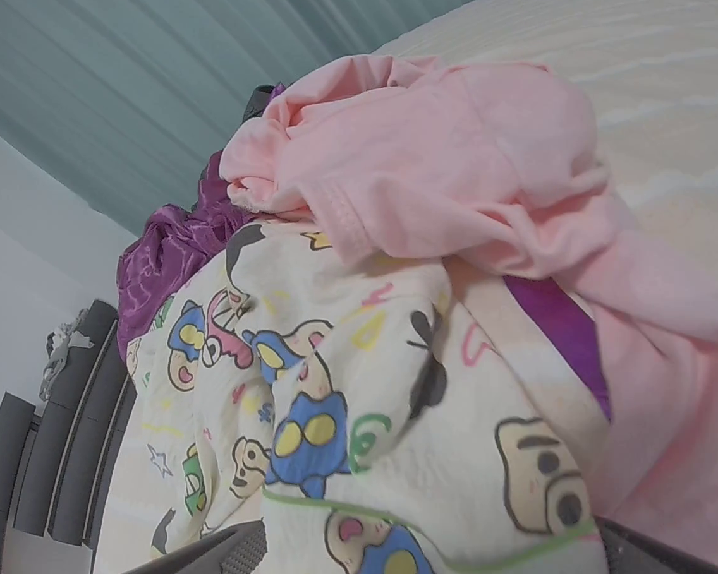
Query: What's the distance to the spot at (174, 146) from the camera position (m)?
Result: It's about 1.514 m away.
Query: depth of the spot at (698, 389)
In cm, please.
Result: About 5.4 cm.
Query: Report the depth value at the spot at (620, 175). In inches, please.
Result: It's roughly 5.0 in from the lens.
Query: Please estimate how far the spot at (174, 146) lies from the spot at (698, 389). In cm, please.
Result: Around 191.0 cm.
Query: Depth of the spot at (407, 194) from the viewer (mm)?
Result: 107 mm.
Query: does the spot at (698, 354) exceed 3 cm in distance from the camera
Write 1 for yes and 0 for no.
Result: 1
